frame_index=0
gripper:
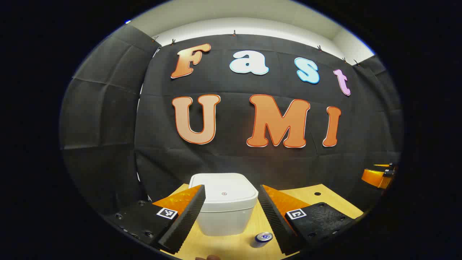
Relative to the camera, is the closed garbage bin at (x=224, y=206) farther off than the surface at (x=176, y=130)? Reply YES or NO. NO.
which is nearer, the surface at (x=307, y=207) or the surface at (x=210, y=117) The surface at (x=307, y=207).
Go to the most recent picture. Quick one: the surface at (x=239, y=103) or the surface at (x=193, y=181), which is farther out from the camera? The surface at (x=239, y=103).
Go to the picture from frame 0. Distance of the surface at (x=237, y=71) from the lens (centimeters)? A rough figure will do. Around 60 cm.
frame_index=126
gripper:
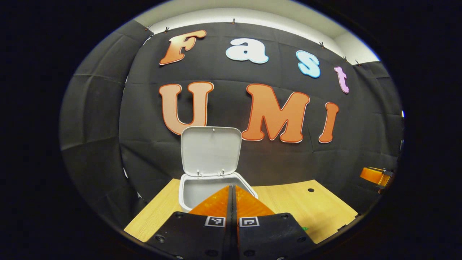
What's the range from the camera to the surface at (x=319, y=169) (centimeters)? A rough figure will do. Around 67 cm.
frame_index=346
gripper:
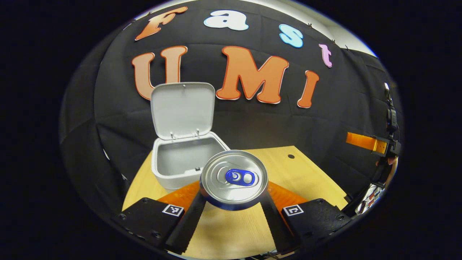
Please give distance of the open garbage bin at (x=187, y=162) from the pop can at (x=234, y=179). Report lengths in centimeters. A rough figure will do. Around 43 cm.
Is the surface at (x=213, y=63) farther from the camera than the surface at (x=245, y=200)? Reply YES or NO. YES.
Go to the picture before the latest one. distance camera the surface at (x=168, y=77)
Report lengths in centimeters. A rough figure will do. Around 50 cm.
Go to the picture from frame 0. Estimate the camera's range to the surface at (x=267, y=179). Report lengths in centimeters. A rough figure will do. Around 68 cm.
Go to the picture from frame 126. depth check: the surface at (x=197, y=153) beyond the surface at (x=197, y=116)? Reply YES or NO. NO.
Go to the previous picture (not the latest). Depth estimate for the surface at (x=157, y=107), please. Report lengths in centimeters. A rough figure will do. Around 55 cm.
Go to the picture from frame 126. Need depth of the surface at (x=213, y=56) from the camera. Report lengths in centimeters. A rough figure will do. Around 48 cm.
